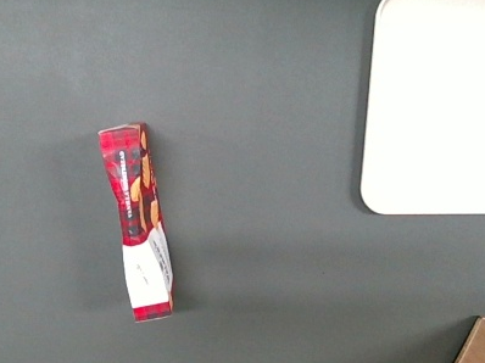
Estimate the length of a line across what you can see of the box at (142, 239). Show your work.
True span ≈ 20.5 cm
Edge pixels: (120, 125), (157, 317)
Apparent span = √((157 - 120)² + (317 - 125)²) = 196 px
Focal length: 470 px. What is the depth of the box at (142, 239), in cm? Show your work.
Depth = focal length · true span / apparent span = 470 · 20.5 / 196 = 49.2 cm
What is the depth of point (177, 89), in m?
0.550
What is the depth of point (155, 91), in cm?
55.0
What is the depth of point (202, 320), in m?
0.617
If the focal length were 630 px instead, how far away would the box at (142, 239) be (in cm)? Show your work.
Depth = focal length · true span / apparent span = 630 · 20.5 / 196 = 65.9 cm
